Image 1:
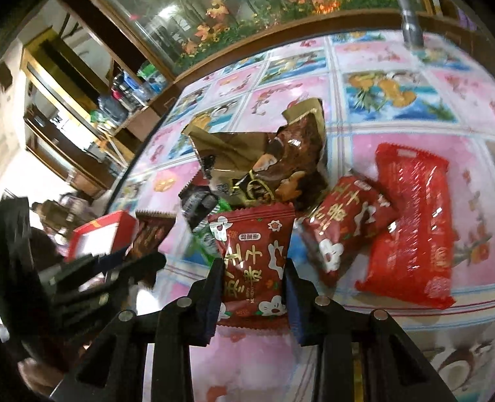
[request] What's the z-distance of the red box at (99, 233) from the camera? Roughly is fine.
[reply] About 308 mm from the camera.
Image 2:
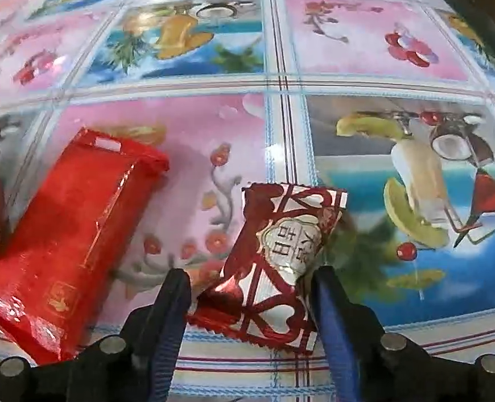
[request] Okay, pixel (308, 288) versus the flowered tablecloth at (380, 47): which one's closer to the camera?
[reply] Going with pixel (308, 288).
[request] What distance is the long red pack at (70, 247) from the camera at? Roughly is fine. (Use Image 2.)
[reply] Approximately 123 mm.
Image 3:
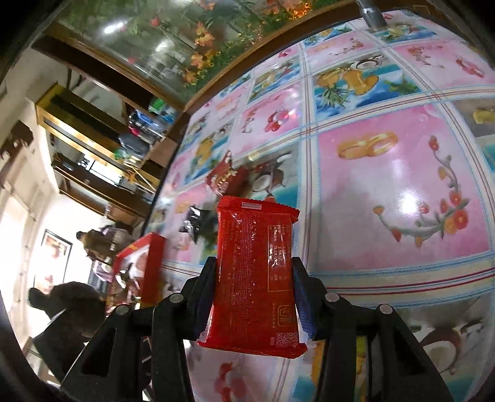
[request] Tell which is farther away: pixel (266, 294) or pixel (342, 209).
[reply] Pixel (342, 209), it's more distant.
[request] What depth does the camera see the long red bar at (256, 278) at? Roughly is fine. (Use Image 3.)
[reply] Looks like 107 mm.
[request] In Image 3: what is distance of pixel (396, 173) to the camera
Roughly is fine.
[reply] The depth is 103 mm.
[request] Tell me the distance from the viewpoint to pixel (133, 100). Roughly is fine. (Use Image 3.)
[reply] Around 1176 mm.
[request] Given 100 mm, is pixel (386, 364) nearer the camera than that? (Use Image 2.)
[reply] yes
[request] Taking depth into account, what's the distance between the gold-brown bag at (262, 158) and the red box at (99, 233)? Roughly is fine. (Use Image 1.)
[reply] Around 365 mm.
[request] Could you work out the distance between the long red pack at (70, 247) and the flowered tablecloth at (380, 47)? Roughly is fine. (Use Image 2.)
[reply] 230 mm
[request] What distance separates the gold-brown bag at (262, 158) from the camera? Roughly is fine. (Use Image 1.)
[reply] It's roughly 110 mm from the lens.
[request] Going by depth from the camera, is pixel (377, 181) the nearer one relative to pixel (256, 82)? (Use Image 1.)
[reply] yes
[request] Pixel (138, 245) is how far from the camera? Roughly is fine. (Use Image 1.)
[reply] I'd estimate 157 mm.
